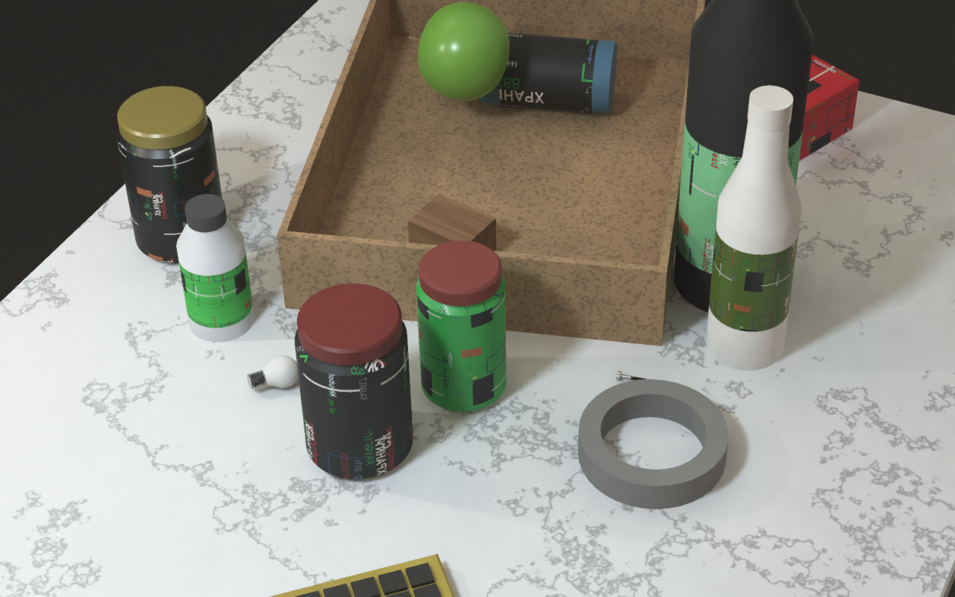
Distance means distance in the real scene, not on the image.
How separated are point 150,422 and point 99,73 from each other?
1763 mm

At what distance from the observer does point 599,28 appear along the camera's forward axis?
170.0 centimetres

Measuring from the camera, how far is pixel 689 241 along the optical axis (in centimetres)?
141.6

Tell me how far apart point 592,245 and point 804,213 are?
0.608 ft

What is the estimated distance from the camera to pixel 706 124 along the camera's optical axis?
1335 mm

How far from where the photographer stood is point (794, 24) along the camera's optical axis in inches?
50.80

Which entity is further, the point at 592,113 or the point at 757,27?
the point at 592,113

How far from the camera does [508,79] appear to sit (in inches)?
63.38

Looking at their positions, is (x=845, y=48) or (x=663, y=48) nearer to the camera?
(x=663, y=48)

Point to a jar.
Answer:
[165,163]

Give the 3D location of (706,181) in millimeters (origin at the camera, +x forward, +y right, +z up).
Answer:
(1366, 171, 87)

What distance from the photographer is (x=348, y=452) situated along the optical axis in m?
1.289

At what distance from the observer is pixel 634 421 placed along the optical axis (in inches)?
53.30

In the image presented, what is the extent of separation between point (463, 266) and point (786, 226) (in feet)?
0.763

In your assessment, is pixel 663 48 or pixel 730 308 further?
pixel 663 48

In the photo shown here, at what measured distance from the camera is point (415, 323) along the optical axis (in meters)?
1.439

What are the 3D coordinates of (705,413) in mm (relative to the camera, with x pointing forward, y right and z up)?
(1324, 165, -84)

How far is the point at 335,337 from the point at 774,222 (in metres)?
0.324
